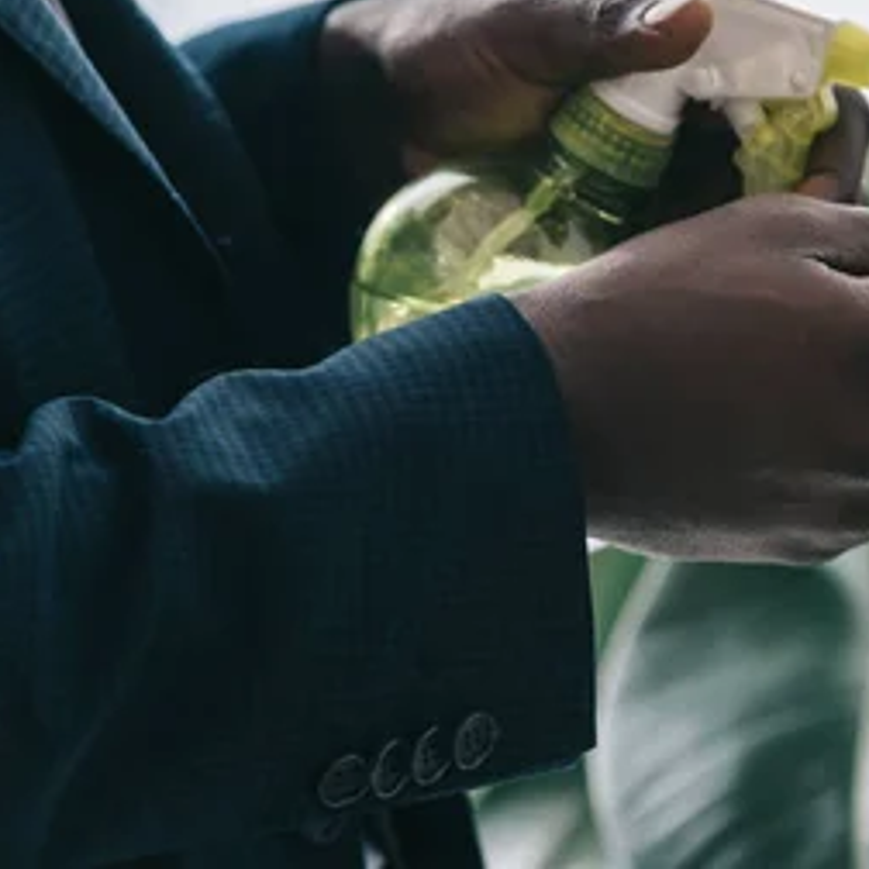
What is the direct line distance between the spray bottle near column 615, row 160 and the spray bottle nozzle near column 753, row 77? Around 0.048 m
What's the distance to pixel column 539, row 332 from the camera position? Around 1.132 m
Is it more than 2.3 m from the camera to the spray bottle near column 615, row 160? No
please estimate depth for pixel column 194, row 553 Around 1.084 m
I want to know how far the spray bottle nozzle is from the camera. Around 1.191 m
